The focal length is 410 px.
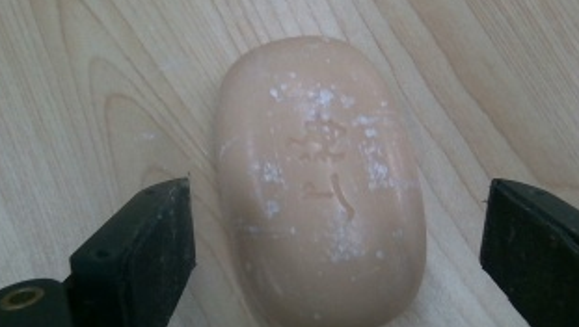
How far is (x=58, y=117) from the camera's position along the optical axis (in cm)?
14.2

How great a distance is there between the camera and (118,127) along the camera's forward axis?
0.141 metres

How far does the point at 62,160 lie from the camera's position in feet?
0.456

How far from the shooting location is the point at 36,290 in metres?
0.064

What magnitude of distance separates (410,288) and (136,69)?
4.58 inches

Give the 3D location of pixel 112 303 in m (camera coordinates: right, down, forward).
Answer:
(-0.028, 0.023, 0.065)

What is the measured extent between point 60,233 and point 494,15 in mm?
171

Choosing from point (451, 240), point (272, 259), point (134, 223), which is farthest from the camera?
point (451, 240)

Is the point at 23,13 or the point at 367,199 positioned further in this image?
the point at 23,13

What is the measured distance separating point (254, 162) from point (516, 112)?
3.83 inches

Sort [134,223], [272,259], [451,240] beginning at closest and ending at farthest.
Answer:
[134,223], [272,259], [451,240]

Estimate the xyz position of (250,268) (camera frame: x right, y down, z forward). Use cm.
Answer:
(-1.1, 2.9, 11.1)

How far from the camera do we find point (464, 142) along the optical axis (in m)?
0.139

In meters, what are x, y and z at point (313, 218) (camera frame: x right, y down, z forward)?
(0.007, 0.015, 0.108)

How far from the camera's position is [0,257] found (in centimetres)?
13.2

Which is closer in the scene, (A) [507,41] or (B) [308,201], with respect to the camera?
(B) [308,201]

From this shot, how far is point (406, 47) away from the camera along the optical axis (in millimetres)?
147

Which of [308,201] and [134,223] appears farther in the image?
[308,201]

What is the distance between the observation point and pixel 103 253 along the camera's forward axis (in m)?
0.067

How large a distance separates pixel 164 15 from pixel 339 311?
118 mm

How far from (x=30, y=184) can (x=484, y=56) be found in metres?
0.164

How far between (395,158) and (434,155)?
33 mm

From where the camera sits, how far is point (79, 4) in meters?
0.151
